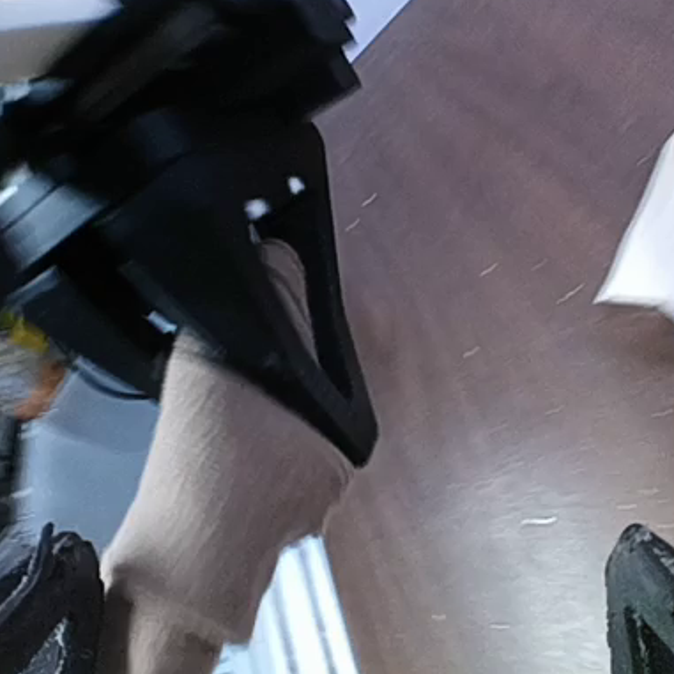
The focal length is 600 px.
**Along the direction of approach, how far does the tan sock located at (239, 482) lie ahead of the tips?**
1.4 centimeters

